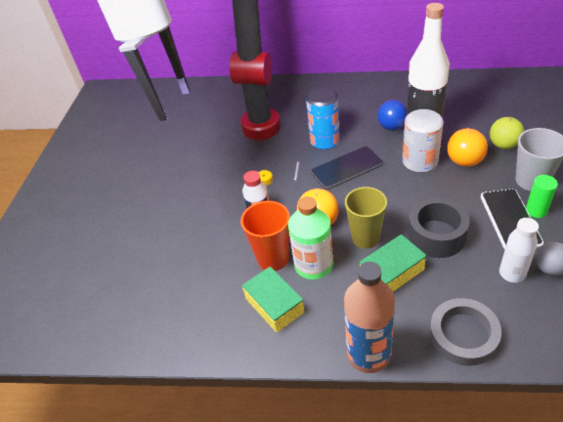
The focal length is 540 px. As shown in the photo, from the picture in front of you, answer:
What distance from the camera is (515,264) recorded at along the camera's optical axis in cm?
85.5

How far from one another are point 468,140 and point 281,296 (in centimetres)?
49.5

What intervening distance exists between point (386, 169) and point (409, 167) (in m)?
0.047

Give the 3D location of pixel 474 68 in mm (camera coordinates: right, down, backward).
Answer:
(489, -360, -1339)

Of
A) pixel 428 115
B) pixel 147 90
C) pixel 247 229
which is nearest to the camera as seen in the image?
pixel 147 90

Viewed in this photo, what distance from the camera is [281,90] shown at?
1361 mm

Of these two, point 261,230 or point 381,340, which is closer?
point 381,340

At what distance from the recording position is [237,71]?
111.9 centimetres

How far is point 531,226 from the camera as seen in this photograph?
2.670 feet

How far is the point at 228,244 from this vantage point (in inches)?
40.20

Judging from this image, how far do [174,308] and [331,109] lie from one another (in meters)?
0.503

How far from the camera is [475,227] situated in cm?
98.1

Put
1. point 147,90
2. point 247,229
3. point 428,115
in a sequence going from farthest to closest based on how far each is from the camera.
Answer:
point 428,115
point 247,229
point 147,90

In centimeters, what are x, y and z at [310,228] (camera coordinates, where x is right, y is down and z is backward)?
(4.7, 2.7, -86.1)

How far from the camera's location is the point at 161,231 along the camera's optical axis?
3.496 feet

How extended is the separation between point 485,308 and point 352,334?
0.783 ft

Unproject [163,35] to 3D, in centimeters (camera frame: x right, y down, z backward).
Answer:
(-16.8, -25.2, -78.9)

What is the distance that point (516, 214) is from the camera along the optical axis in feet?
3.214

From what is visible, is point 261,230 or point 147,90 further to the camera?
point 261,230

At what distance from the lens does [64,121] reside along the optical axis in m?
1.363

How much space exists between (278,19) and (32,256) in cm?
75.9

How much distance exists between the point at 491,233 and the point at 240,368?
506mm
